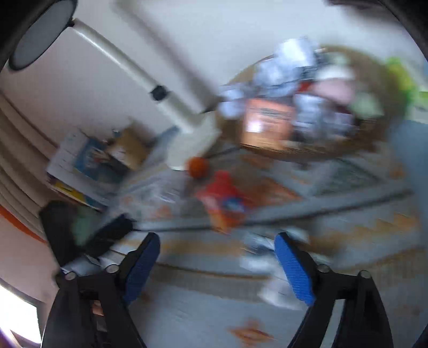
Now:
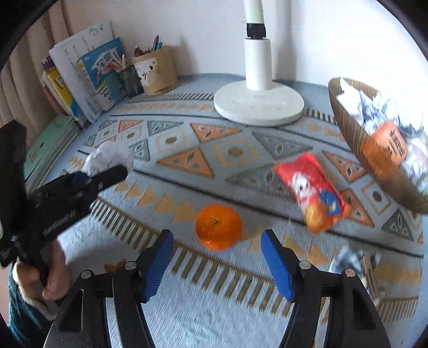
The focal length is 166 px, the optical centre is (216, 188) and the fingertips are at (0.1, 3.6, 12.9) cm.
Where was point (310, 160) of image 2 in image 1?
[221, 175]
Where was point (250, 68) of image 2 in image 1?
[175, 120]
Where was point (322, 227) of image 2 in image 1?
[233, 226]
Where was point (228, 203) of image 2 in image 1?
[186, 230]
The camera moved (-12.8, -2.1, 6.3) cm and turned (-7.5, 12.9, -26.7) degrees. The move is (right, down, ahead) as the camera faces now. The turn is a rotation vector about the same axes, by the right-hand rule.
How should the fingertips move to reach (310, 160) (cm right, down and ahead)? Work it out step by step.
Same point in image 1: (221, 175)
Lens distortion: too large to triangulate
Depth ≈ 14.9 cm
Right of the camera ≈ 9.7 cm
Down from the camera ≈ -2.9 cm
Offset = (right, down, depth) − fingertips = (9.7, -2.9, 14.9) − (0.1, 3.6, 12.9) = (9.6, -6.5, 2.0) cm
Between the fingers? no
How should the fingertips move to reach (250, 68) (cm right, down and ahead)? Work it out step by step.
Same point in image 1: (175, 120)
Lens distortion: too large to triangulate
Depth ≈ 21.6 cm
Right of the camera ≈ 5.7 cm
Down from the camera ≈ -19.7 cm
Offset = (right, down, depth) − fingertips = (5.7, -19.7, 21.6) − (0.1, 3.6, 12.9) = (5.6, -23.3, 8.7) cm
Between the fingers? no
